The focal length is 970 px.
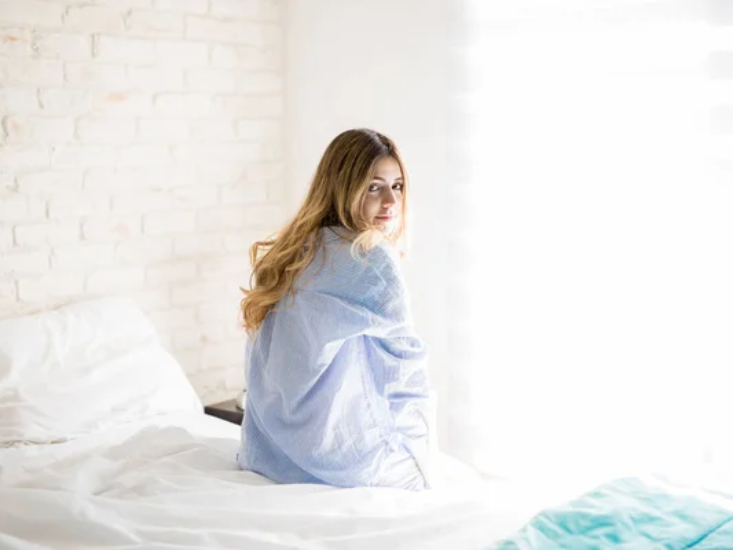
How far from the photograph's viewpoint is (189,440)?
7.45 feet

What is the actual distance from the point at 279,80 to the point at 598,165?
1.36m

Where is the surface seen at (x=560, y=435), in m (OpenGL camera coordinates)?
(0.61, -0.50, -3.04)

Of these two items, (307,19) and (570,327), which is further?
(307,19)

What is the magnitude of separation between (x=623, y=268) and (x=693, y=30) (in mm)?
684

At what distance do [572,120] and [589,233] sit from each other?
1.11ft

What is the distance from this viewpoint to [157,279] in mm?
3255

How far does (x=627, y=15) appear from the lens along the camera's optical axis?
8.94 feet

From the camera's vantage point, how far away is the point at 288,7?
3638 mm

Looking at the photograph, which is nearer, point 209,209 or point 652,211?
point 652,211

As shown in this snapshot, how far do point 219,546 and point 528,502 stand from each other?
0.61 metres

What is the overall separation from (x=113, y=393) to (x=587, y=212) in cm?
150

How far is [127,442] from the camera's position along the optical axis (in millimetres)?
2257

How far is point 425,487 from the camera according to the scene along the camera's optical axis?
220 cm

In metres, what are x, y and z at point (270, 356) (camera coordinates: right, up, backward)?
(-0.22, -0.18, -2.17)

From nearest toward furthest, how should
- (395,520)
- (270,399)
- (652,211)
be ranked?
(395,520)
(270,399)
(652,211)

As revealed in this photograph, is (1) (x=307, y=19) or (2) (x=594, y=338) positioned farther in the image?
(1) (x=307, y=19)

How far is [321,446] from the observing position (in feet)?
6.88

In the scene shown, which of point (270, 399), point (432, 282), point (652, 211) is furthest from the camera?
point (432, 282)

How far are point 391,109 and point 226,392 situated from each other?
3.92 feet

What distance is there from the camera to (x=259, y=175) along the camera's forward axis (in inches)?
141

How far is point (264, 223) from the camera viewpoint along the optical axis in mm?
3624

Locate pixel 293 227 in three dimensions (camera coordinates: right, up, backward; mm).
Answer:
(-171, 111, -2260)
